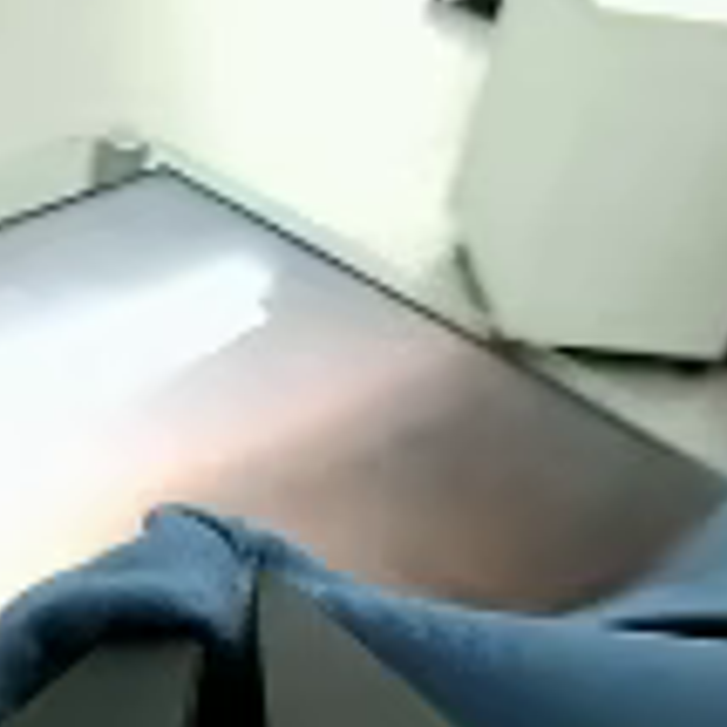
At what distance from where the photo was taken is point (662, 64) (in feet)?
7.804

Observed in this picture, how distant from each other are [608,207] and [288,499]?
1411 millimetres

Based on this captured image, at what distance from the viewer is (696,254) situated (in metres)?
2.574

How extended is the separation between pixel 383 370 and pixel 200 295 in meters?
0.175

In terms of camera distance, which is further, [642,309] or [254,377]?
[642,309]

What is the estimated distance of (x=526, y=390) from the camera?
4.592 feet

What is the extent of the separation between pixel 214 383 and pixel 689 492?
387 mm

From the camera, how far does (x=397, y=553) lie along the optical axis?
1167 millimetres

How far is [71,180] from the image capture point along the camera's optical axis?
5.036 ft

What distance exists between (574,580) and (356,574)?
165 mm

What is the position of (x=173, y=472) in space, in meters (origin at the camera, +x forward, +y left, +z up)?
(1.189, 0.139, -0.080)

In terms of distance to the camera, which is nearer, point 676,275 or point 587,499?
point 587,499

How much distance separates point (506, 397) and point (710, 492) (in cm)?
18.1

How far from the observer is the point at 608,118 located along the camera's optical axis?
2.412 m

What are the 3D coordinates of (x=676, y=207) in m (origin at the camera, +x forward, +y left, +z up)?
(2.518, -0.469, 0.236)

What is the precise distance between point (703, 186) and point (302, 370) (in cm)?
131.5

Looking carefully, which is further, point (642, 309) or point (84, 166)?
point (642, 309)

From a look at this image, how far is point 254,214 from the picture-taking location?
1.557 m

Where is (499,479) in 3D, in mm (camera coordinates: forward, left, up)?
(1276, -104, -89)

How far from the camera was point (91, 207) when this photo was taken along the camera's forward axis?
1.502 meters

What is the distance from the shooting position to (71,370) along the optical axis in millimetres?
1271
